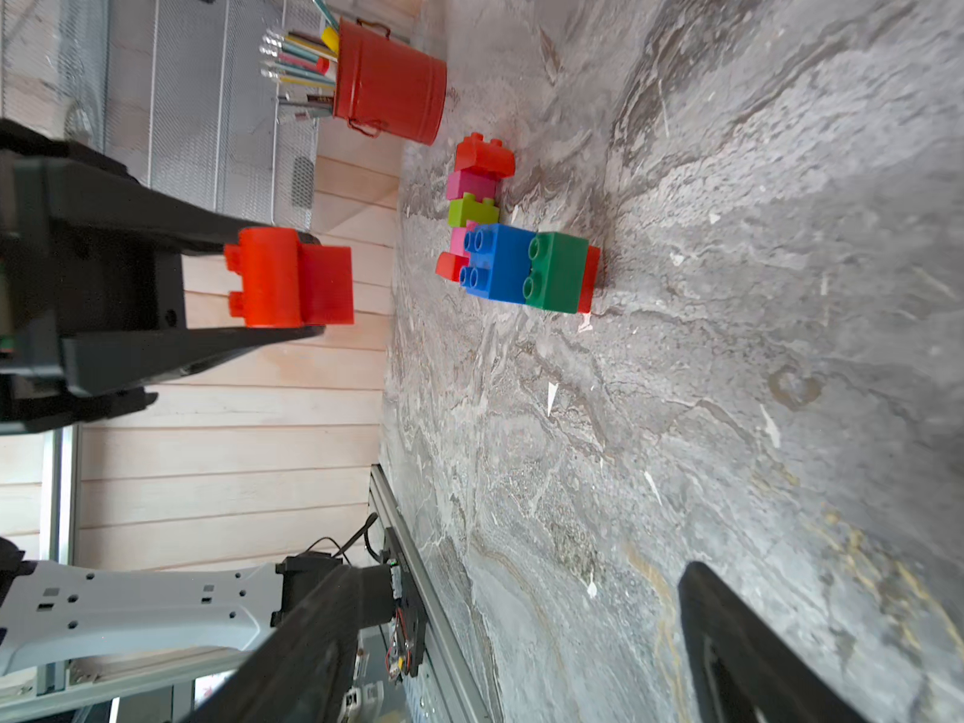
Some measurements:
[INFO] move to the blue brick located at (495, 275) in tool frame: left 1 centimeter, up 4 centimeters and forward 12 centimeters
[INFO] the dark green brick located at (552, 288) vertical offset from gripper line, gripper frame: up 3 centimeters
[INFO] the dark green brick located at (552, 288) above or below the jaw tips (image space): above
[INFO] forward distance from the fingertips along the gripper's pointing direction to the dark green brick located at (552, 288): 11 centimeters
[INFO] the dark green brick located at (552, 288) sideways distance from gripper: right 1 centimeter
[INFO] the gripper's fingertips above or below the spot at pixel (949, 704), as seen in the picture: above
